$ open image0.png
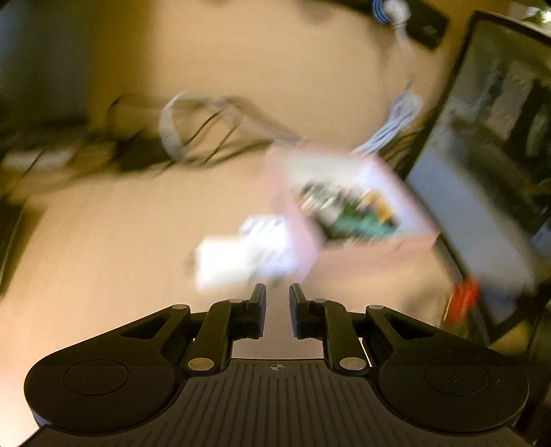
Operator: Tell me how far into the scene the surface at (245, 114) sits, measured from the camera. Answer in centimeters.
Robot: 41.1 centimeters.
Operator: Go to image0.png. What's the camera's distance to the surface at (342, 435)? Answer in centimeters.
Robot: 3.7 centimeters.
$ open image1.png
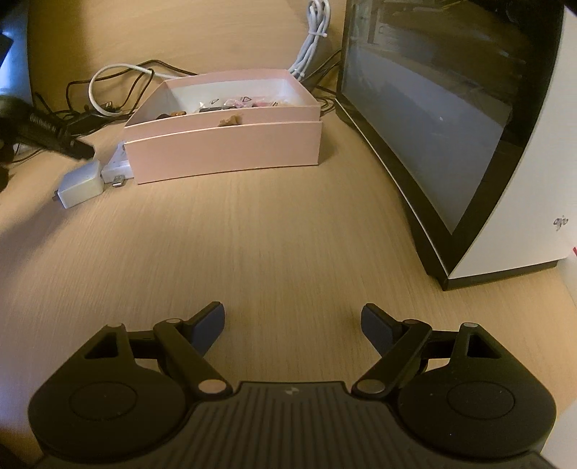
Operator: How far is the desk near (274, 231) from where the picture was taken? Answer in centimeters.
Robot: 22.2 centimeters.
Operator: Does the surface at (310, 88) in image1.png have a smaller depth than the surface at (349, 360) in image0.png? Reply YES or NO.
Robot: NO.
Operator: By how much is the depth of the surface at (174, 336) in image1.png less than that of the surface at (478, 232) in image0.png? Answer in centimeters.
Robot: 22.1 centimeters.
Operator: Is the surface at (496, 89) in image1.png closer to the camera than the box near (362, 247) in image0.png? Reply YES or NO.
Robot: YES.
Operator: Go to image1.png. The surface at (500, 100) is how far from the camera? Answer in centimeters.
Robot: 9.6 centimeters.
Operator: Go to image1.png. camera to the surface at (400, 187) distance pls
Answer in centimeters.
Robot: 23.3 centimeters.
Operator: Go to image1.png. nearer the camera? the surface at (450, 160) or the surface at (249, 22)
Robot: The surface at (450, 160).
